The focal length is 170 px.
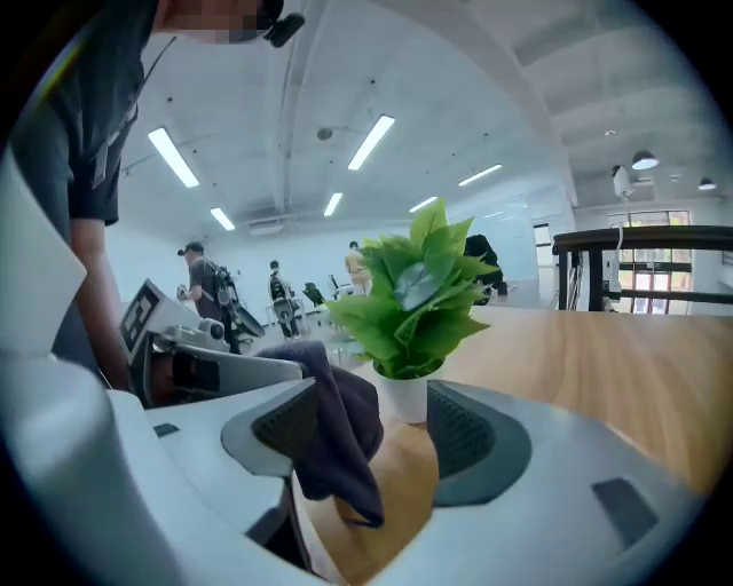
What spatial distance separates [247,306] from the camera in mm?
4554

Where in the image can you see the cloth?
[335, 433]

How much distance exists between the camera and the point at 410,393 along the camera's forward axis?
0.214 metres

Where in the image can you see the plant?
(415,300)

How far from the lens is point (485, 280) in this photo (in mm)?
1844
